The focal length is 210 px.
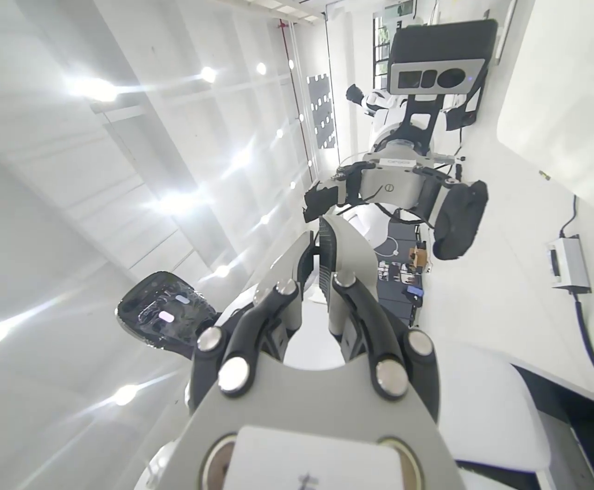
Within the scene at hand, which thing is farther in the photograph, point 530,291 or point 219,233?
point 219,233

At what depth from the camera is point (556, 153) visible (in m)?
0.326

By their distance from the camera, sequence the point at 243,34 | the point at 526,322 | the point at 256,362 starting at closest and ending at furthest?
the point at 256,362, the point at 526,322, the point at 243,34

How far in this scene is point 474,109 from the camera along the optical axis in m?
2.394

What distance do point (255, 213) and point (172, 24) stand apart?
402.5 centimetres

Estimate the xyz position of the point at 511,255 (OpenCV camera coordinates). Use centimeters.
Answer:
(152.6, 20.8, 160.9)

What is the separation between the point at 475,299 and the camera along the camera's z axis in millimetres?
2058

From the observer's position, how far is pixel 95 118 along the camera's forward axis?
3.172 m

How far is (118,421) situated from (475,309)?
18.490 ft

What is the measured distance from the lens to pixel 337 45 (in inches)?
252.51

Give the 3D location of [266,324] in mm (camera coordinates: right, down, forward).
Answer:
(-18, 34, 74)

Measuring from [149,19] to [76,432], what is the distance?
6.725 m

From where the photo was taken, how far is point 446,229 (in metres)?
0.158

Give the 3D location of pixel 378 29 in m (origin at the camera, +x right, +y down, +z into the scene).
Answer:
(1.788, -5.605, 5.823)

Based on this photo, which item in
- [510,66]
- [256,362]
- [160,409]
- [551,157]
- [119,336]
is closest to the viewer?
[256,362]

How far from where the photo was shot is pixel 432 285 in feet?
11.936

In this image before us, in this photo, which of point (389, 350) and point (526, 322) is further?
point (526, 322)

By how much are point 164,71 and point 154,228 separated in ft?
9.492

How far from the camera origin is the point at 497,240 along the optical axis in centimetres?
181.1

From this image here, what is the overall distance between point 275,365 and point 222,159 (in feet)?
17.916

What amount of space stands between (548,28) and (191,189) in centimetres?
511.2

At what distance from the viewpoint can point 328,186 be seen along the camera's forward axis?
190 mm

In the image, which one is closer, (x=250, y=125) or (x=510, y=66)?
(x=510, y=66)
